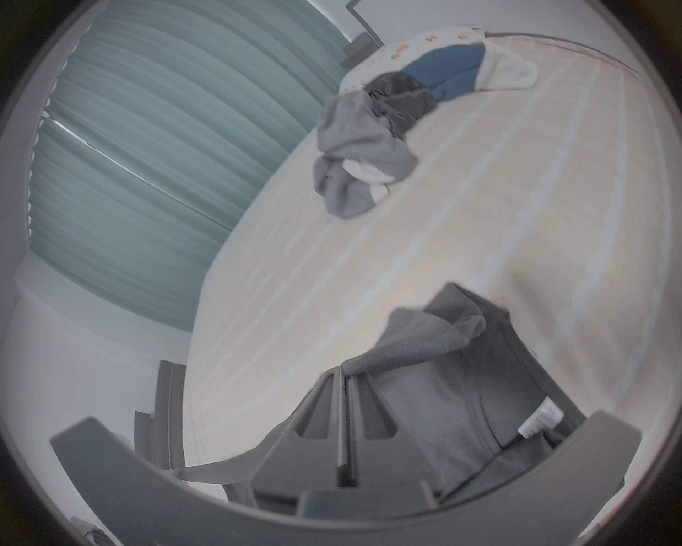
Tell me the distance from the viewpoint to the spot at pixel (466, 383).
about 10.4 cm
Find the distance between the spot at pixel (284, 285) and the spot at pixel (457, 247).
about 29.2 cm
Find the depth of the spot at pixel (284, 285).
about 34.4 cm
Taking the spot at pixel (428, 260) as the closer one, how much farther is the spot at pixel (214, 185)?
about 96.1 cm
